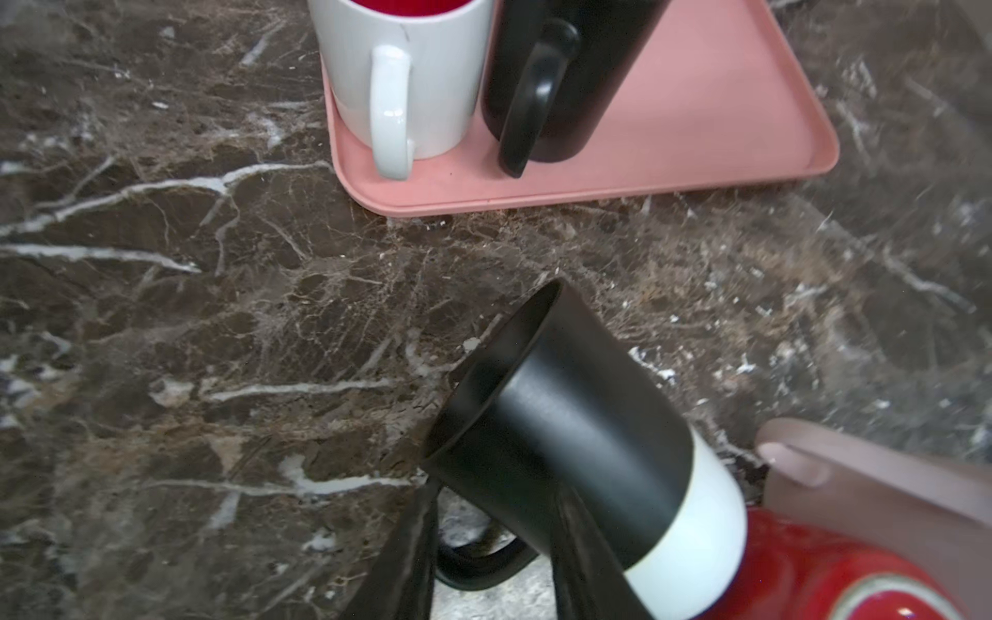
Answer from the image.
**Question:** If the photo were rotated 180 degrees, would the black mug located at (556, 414) be to the left or right of the white mug located at (404, 65)?
**Answer:** left

**Question:** If the arm is centered on the white mug located at (404, 65) and needs to be centered on the black mug located at (556, 414), does it move left or right in the camera view?
**Answer:** right

**Question:** Which side of the frame should the arm head for if it wants to touch the pink tray located at (714, 117): left or right?
**Answer:** right

**Question:** Drag the pink tray located at (714, 117) horizontally toward the nearest side edge of the frame. Which of its sides is at the back, left or right?
**Answer:** left

